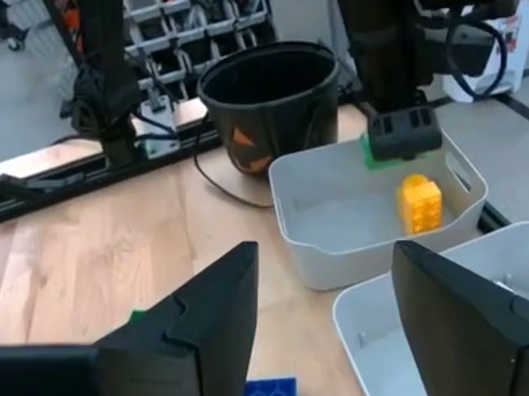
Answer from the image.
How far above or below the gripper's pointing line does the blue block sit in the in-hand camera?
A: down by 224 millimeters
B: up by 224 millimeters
A
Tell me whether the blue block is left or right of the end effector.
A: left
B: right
A
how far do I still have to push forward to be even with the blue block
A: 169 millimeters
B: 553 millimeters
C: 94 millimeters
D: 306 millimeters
A
